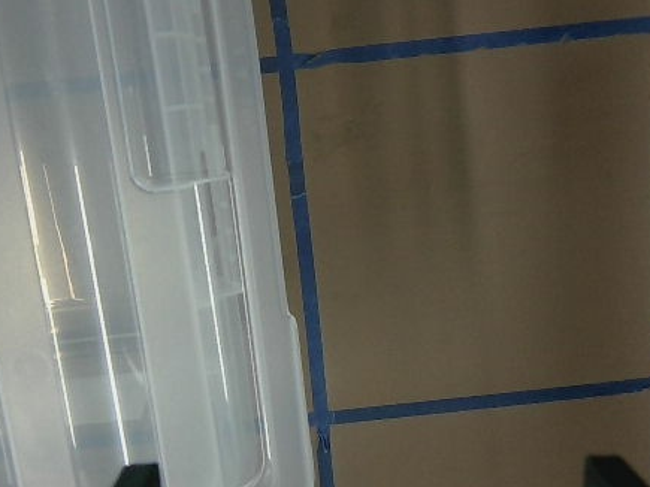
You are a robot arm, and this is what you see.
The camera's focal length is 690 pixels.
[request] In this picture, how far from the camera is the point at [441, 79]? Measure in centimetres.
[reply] Roughly 43.3 centimetres from the viewpoint.
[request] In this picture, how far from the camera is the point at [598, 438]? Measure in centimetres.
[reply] Roughly 48.7 centimetres from the viewpoint.
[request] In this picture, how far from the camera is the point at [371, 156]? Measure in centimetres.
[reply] Roughly 44.1 centimetres from the viewpoint.
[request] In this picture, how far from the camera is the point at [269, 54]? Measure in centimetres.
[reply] Roughly 42.6 centimetres from the viewpoint.
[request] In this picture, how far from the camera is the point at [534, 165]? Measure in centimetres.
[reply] Roughly 44.6 centimetres from the viewpoint.
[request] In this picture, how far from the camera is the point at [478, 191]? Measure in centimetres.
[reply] Roughly 44.8 centimetres from the viewpoint.
